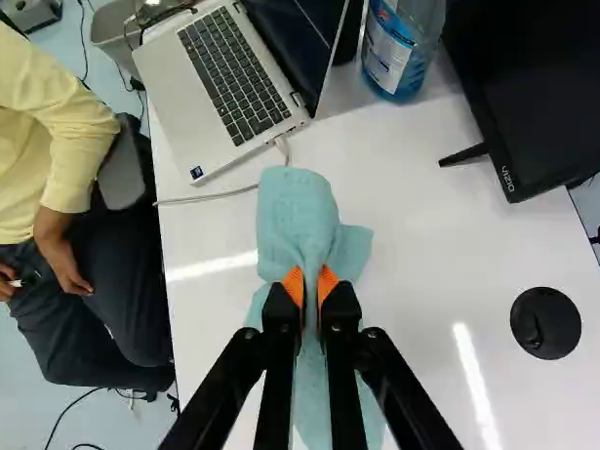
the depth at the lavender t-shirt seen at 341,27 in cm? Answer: Can't see any lavender t-shirt.
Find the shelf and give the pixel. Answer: No shelf in this image.
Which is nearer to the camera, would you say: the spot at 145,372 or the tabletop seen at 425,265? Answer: tabletop seen at 425,265
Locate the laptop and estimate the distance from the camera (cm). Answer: 222,88, 40.3 cm
